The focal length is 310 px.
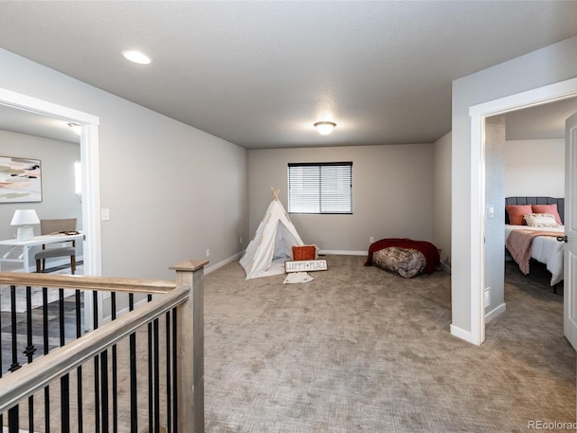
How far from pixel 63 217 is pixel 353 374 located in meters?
6.18

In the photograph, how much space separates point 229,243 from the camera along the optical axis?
592cm

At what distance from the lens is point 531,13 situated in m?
1.78

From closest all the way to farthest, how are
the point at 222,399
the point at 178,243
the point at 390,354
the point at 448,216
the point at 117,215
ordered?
the point at 222,399, the point at 390,354, the point at 117,215, the point at 178,243, the point at 448,216

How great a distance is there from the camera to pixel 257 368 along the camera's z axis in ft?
7.47

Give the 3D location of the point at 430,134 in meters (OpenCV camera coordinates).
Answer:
(2.42, -1.40, 5.24)

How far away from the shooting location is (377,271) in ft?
16.8

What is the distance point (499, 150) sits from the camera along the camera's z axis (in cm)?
321

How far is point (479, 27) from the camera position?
75.6 inches

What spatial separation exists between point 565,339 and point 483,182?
1564 mm

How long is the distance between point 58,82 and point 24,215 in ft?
10.4

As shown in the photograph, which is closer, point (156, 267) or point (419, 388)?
point (419, 388)

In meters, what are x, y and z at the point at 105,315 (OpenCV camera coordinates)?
(-1.86, 1.01, 3.10)

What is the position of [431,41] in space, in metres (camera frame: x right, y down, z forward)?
(0.97, -1.19, 2.09)

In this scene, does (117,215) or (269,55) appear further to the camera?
(117,215)

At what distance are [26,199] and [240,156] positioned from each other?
3.78 metres

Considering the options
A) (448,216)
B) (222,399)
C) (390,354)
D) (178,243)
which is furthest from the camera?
(448,216)

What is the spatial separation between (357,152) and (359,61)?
165 inches

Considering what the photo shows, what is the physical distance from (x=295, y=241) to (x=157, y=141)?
2.99m

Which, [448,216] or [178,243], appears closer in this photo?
[178,243]

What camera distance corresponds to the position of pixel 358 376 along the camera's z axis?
217cm

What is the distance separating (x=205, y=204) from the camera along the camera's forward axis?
4.95 meters

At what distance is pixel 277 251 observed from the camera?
6182 mm
